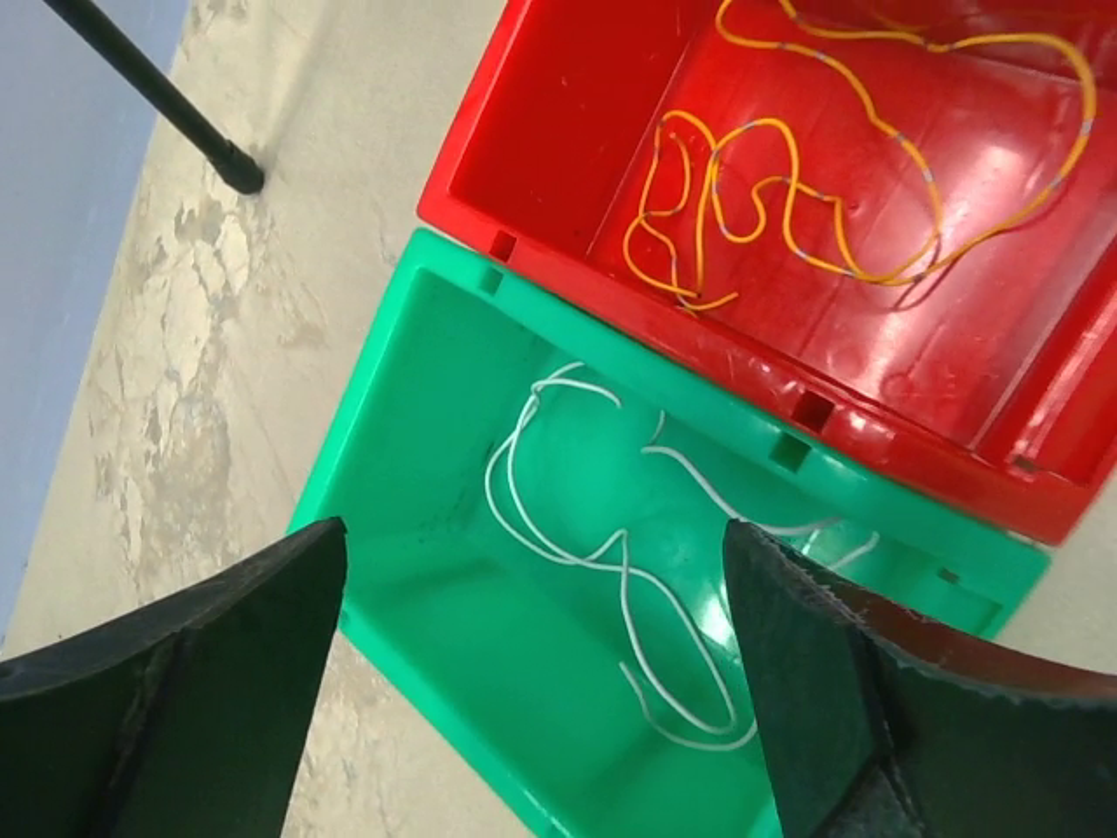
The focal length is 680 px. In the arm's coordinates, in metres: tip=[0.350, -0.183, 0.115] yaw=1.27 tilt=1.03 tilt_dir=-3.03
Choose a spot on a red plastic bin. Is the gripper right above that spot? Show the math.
Red plastic bin: at (964, 383)
Spot straight below the gripper: (696, 512)
Error right in the picture ~ 0.079 m
Error up in the picture ~ 0.038 m
Picture right, in the arm's axes = (cos(yaw), sin(yaw)) = (cos(1.27), sin(1.27)) = (0.296, 0.955)
Picture up, in the arm's axes = (-sin(yaw), cos(yaw)) = (-0.955, 0.296)
Move = error right * picture right + error up * picture up = 0.079 * (0.296, 0.955) + 0.038 * (-0.955, 0.296) = (-0.013, 0.087) m
New position = tip + move = (0.350, -0.183) + (-0.013, 0.087) = (0.337, -0.096) m
Distance to move = sqrt((-0.013)**2 + 0.087**2) = 0.088 m
Lined up (within 0.02 m)? 0.088 >= 0.02, so no
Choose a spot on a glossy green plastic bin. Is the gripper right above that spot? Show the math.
Glossy green plastic bin: at (501, 641)
Spot straight below the gripper: (696, 512)
Error right in the picture ~ -0.052 m
Error up in the picture ~ -0.042 m
Picture right, in the arm's axes = (cos(yaw), sin(yaw)) = (cos(1.27), sin(1.27)) = (0.296, 0.955)
Picture up, in the arm's axes = (-sin(yaw), cos(yaw)) = (-0.955, 0.296)
Move = error right * picture right + error up * picture up = -0.052 * (0.296, 0.955) + (-0.042) * (-0.955, 0.296) = (0.025, -0.062) m
New position = tip + move = (0.350, -0.183) + (0.025, -0.062) = (0.375, -0.245) m
Distance to move = sqrt(0.025**2 + (-0.062)**2) = 0.067 m
Lined up (within 0.02 m)? 0.067 >= 0.02, so no
